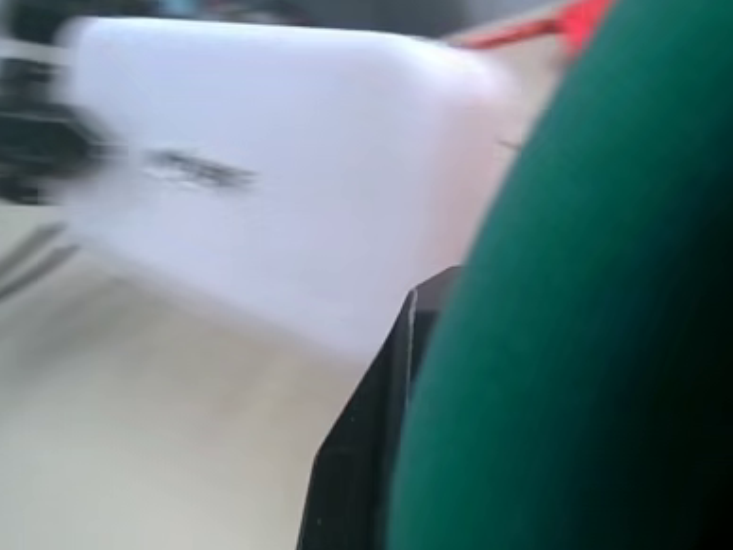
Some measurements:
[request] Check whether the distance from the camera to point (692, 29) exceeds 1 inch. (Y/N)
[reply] Y
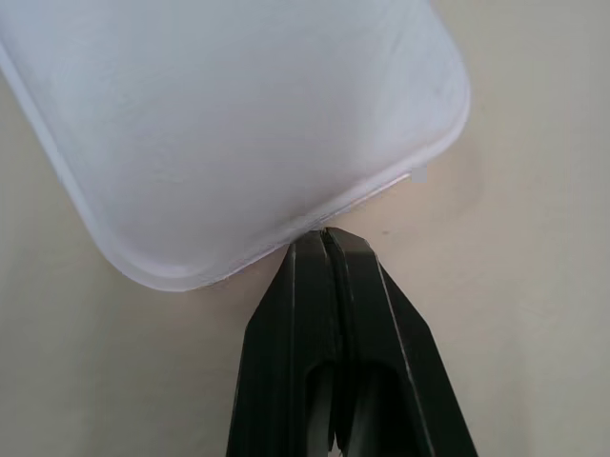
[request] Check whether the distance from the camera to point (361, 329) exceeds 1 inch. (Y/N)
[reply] Y
